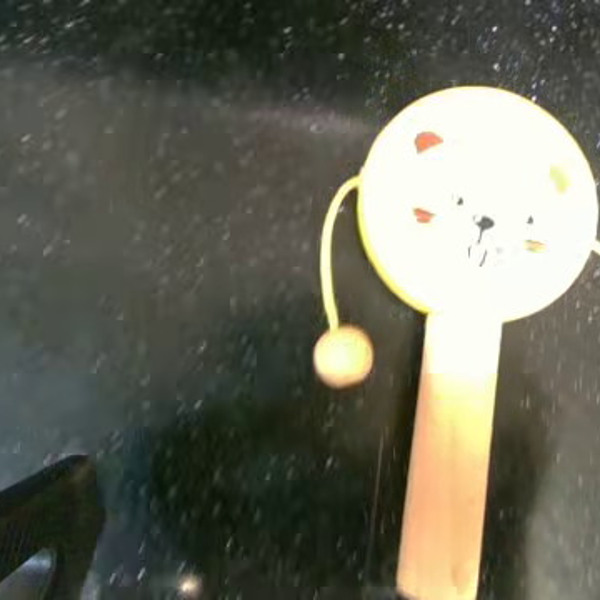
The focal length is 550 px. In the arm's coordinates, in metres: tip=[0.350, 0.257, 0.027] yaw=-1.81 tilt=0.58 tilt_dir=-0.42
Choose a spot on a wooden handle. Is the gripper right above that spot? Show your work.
Wooden handle: pixel (460, 349)
Where the gripper would land: (353, 455)
Gap right in the picture: about 0.020 m
Gap up in the picture: about 0.022 m
Picture right, in the arm's axes = (cos(yaw), sin(yaw)) = (cos(-1.81), sin(-1.81)) = (-0.237, -0.972)
Picture up, in the arm's axes = (-sin(yaw), cos(yaw)) = (0.972, -0.237)
Move = gap right * picture right + gap up * picture up = 0.020 * (-0.237, -0.972) + 0.022 * (0.972, -0.237) = (0.017, -0.025) m
Goal = tip + move = (0.350, 0.257) + (0.017, -0.025) = (0.367, 0.232) m
Length of the move = sqrt(0.017^2 + (-0.025)^2) = 0.030 m
Lined up (within 0.02 m)? 0.030 >= 0.02, so no
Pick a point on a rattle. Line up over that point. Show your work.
Rattle: pixel (469, 139)
Where the gripper would land: (353, 455)
Gap right in the picture: about 0.021 m
Gap up in the picture: about 0.066 m
Picture right, in the arm's axes = (cos(yaw), sin(yaw)) = (cos(-1.81), sin(-1.81)) = (-0.237, -0.972)
Picture up, in the arm's axes = (-sin(yaw), cos(yaw)) = (0.972, -0.237)
Move = gap right * picture right + gap up * picture up = 0.021 * (-0.237, -0.972) + 0.066 * (0.972, -0.237) = (0.059, -0.036) m
Goal = tip + move = (0.350, 0.257) + (0.059, -0.036) = (0.409, 0.221) m
Length of the move = sqrt(0.059^2 + (-0.036)^2) = 0.069 m
Lined up before moving (within 0.02 m)? 0.069 >= 0.02, so no
